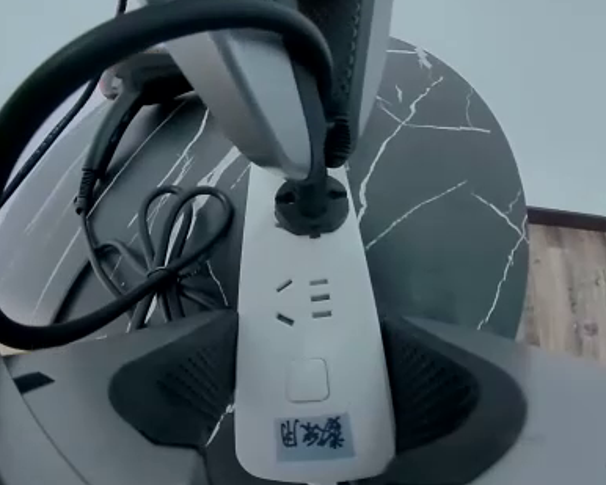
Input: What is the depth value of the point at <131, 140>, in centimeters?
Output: 23 centimeters
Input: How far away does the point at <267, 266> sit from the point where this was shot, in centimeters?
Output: 10 centimeters
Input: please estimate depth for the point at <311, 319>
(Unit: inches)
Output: 3 inches
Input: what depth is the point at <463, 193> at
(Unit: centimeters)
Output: 11 centimeters
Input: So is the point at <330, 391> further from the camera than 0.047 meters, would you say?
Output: yes
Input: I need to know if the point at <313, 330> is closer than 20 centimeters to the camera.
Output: yes
